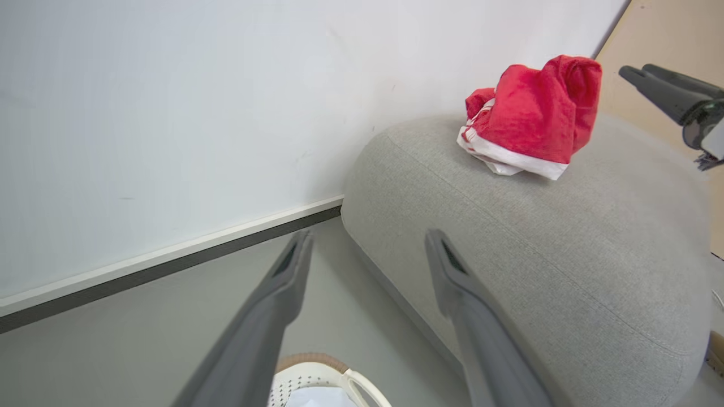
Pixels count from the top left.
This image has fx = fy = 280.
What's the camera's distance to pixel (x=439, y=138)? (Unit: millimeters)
463mm.
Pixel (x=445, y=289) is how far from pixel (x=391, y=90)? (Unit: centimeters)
61.5cm.
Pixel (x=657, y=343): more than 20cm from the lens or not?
Yep.
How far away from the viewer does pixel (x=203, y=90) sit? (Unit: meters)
0.391m.
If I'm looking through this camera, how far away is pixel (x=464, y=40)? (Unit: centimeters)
65.4cm.
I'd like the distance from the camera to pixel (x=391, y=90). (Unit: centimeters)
61.8cm.
